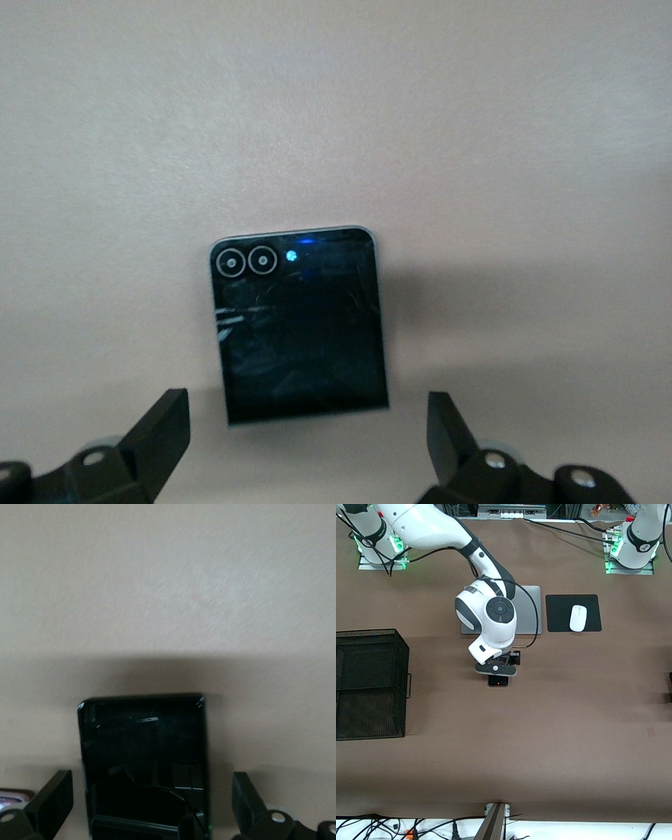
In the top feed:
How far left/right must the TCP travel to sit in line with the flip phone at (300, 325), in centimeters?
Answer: It's 0.7cm left.
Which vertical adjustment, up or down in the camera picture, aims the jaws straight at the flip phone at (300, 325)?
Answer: In the picture, up.
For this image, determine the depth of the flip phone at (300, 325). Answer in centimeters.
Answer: 18.4cm from the camera.
